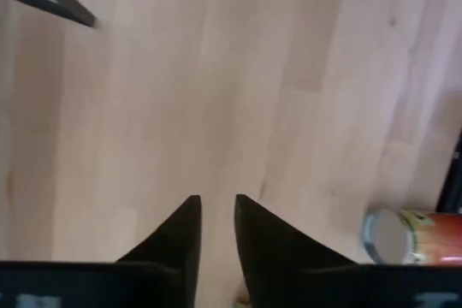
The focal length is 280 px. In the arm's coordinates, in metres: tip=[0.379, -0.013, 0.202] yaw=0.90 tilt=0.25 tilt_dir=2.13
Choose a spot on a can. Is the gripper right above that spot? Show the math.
Can: pixel (409, 236)
Where the gripper would land: (184, 153)
Offset right in the picture: about 0.233 m
Offset up in the picture: about -0.087 m
Picture right, in the arm's axes = (cos(yaw), sin(yaw)) = (cos(0.90), sin(0.90)) = (0.622, 0.783)
Picture up, in the arm's axes = (-sin(yaw), cos(yaw)) = (-0.783, 0.622)
Move = offset right * picture right + offset up * picture up = 0.233 * (0.622, 0.783) + (-0.087) * (-0.783, 0.622) = (0.213, 0.128) m
Goal = tip + move = (0.379, -0.013) + (0.213, 0.128) = (0.592, 0.115) m
Length of the move = sqrt(0.213^2 + 0.128^2) = 0.249 m
Lined up (within 0.02 m)? 0.249 >= 0.02, so no
